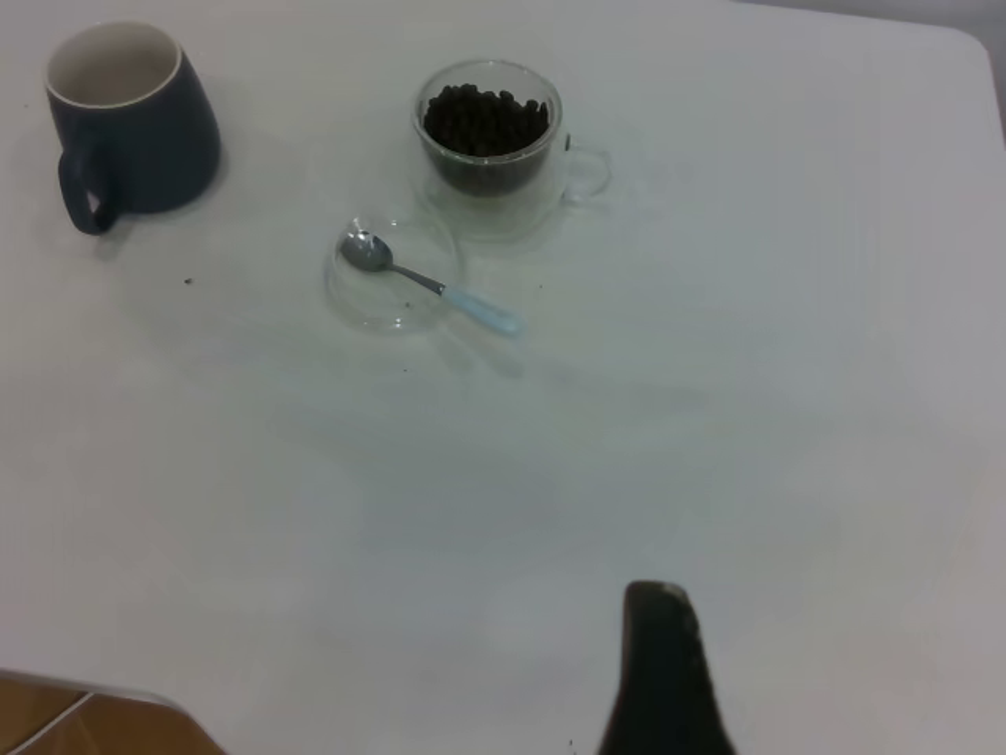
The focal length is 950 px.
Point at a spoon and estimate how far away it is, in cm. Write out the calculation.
Position in the image: (362, 247)
Endpoints: (341, 238), (513, 336)
Apparent size = √((513 - 341)² + (336 - 238)²) = 198 px
Physical size ≈ 12.5 cm
Distance = focal length × physical size / apparent size = 950 × 12.5 / 198 = 60.0 cm
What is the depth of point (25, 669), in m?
0.46
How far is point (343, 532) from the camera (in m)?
0.49
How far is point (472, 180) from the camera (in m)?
0.55
